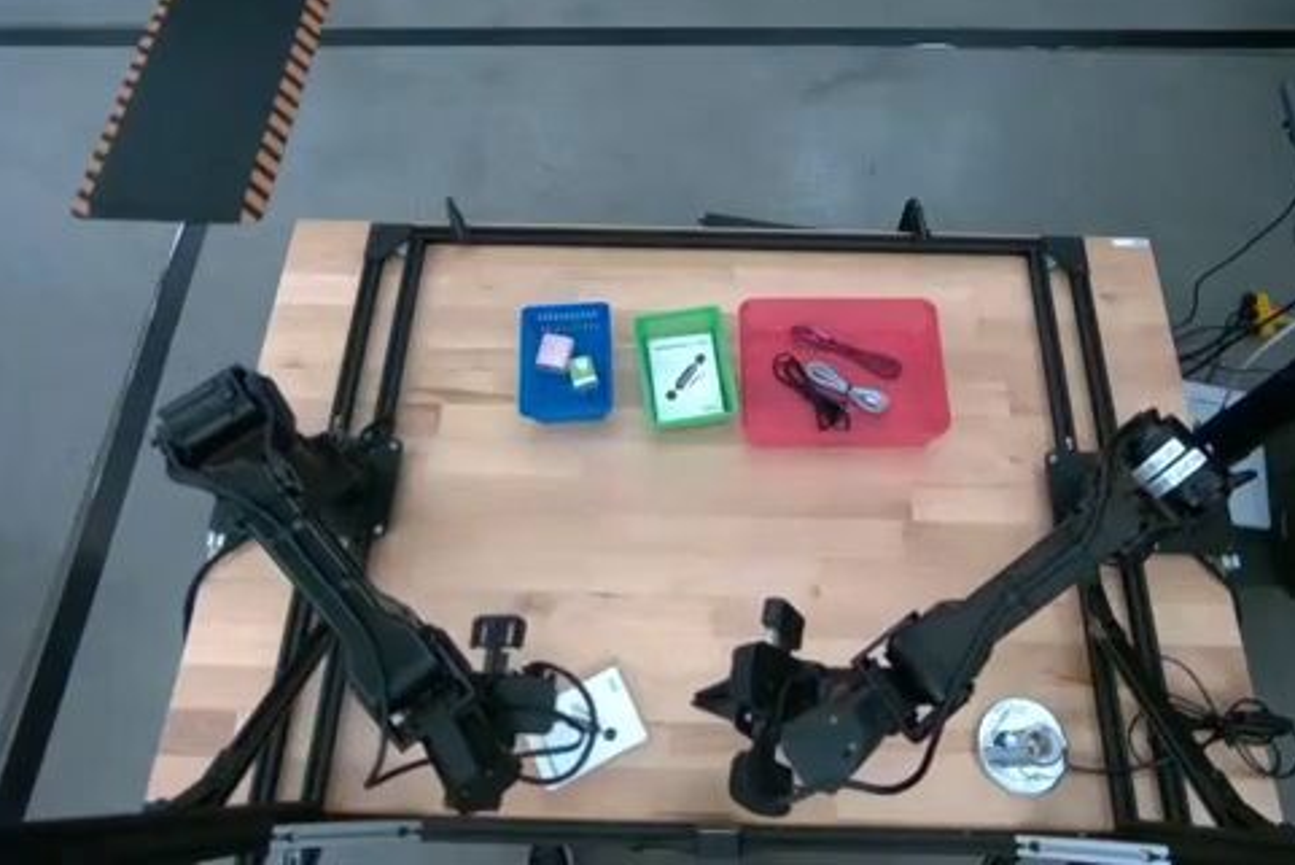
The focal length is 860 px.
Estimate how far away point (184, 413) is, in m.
0.66
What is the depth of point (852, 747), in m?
0.64
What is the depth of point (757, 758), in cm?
73.7
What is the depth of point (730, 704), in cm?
79.7
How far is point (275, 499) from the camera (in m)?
0.64
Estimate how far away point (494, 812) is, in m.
0.80
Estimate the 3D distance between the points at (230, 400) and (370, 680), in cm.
24.6
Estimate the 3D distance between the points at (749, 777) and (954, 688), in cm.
19.0
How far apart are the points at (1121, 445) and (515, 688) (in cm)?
57.7
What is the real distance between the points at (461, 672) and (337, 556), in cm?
14.3
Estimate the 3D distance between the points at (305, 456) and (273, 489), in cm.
20.1
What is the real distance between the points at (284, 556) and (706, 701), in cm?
40.2
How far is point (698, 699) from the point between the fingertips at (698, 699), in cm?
0.9
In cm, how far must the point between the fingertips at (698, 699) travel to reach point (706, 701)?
2.0
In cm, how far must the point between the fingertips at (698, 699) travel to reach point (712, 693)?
2.4
